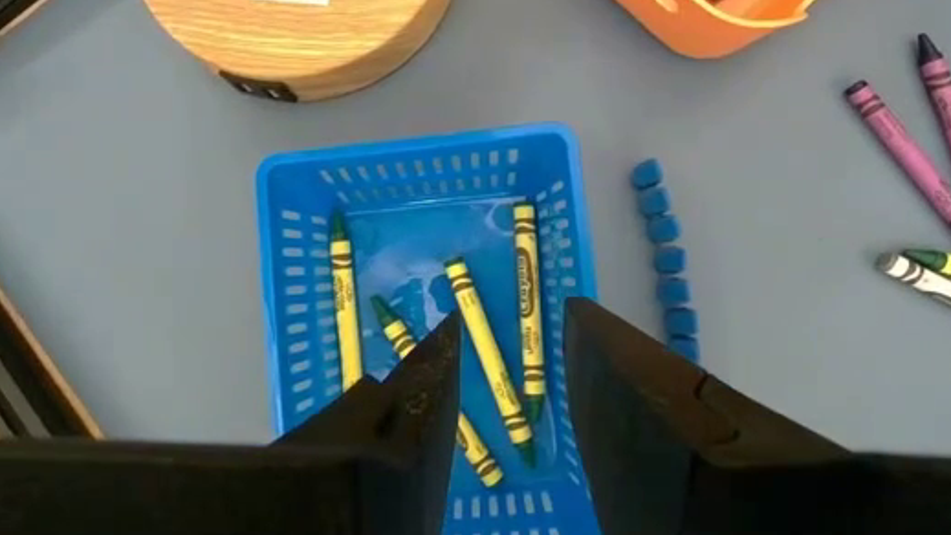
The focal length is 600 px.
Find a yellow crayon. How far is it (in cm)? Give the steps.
Pixel: (515, 424)
Endpoints: (451, 260), (532, 464)
Apparent size = √((532 - 451)² + (464 - 260)²) = 219 px
True size ≈ 9.0 cm
Depth = focal length × true size / apparent size = 600 × 9.0 / 219 = 24.7 cm
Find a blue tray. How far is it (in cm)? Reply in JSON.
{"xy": [426, 191], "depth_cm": 24.5}
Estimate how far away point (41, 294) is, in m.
0.269
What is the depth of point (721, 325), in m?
0.249
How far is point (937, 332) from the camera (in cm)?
24.2
